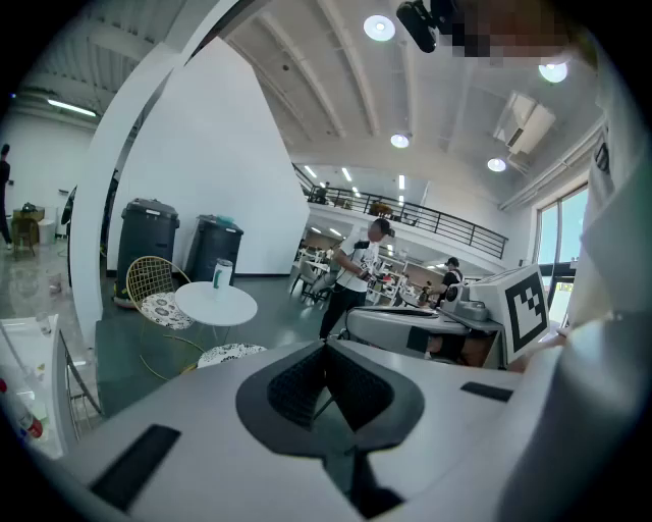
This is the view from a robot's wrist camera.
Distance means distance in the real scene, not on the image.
Now find how far the spot at (308, 321) is from the spot at (291, 383).

It comes to 2.49 m.

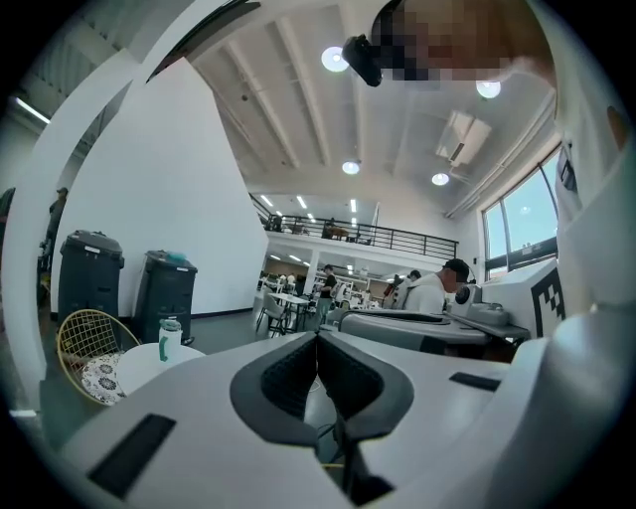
Now find how far the spot at (252, 333) is from the spot at (246, 340).

It comes to 0.26 m.

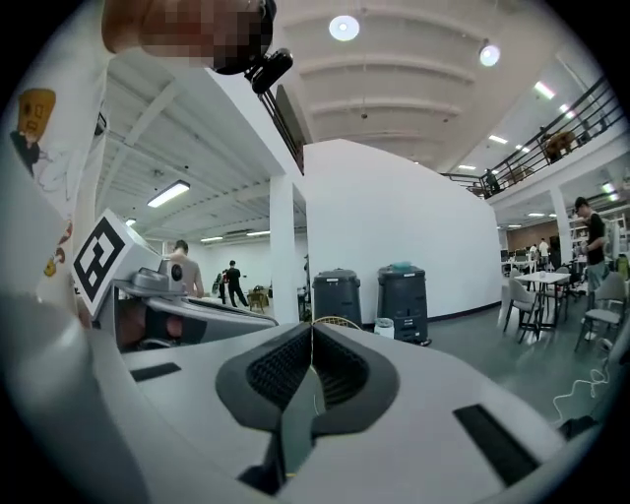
Now find how far the spot at (330, 258) is from the spot at (282, 234).

It comes to 0.77 m.

